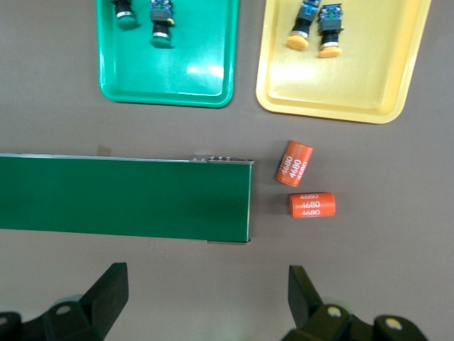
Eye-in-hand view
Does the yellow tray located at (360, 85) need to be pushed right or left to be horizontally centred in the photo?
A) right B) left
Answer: B) left
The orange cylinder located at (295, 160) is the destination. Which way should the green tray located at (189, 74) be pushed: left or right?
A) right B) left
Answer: A) right
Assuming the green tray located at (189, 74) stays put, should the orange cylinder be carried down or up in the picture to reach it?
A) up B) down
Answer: A) up
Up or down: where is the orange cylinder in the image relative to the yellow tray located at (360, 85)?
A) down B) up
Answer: A) down
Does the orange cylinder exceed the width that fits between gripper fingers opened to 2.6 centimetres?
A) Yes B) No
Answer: A) Yes
